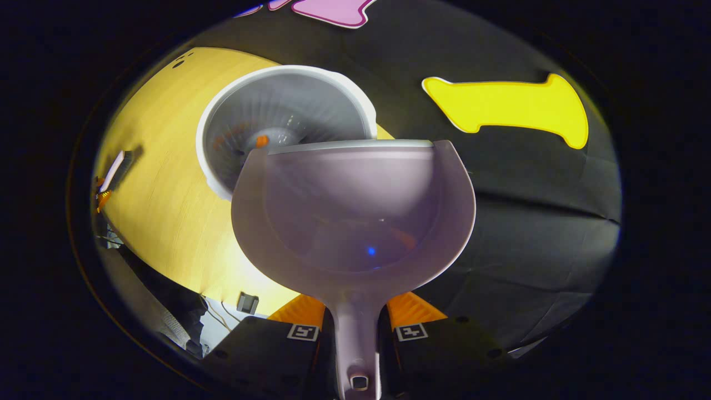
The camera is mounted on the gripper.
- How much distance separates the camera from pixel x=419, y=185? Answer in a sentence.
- It's roughly 0.163 m from the lens.
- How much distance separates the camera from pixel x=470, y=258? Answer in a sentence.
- It's roughly 0.432 m from the lens.
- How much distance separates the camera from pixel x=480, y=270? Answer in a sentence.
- It's roughly 0.406 m from the lens.
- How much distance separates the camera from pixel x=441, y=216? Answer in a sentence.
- It's roughly 0.153 m from the lens.
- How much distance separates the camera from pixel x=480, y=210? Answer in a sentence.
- It's roughly 0.425 m from the lens.
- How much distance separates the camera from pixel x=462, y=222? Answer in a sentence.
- It's roughly 0.126 m from the lens.
